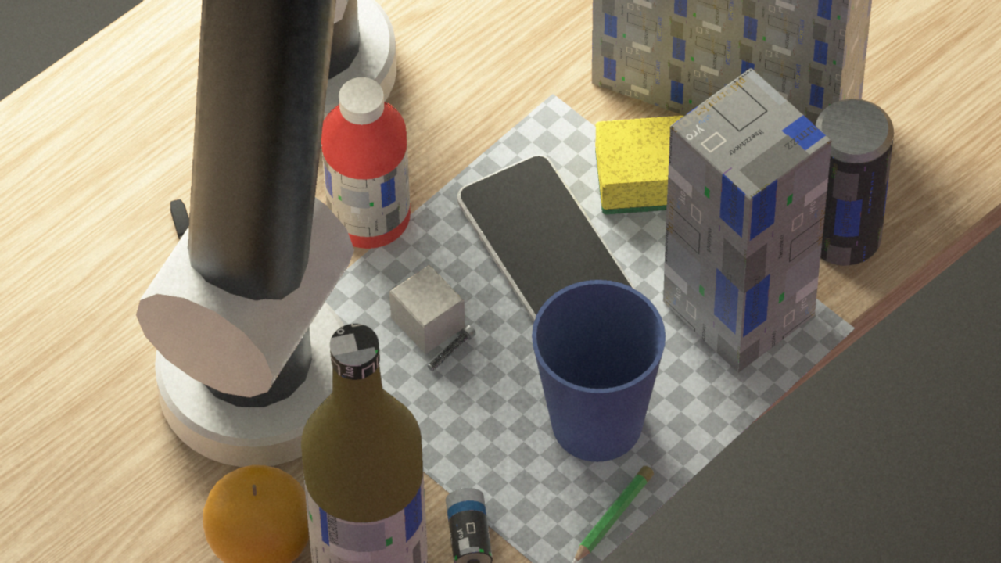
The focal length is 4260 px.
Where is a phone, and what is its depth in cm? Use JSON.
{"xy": [537, 231], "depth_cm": 297.8}
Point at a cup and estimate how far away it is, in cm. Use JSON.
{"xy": [597, 365], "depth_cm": 289.7}
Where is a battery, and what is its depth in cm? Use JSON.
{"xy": [468, 526], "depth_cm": 282.8}
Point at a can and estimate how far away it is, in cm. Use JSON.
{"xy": [855, 180], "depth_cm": 287.7}
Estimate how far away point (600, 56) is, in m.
3.02
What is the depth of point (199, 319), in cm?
275.9
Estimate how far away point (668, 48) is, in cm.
298.2
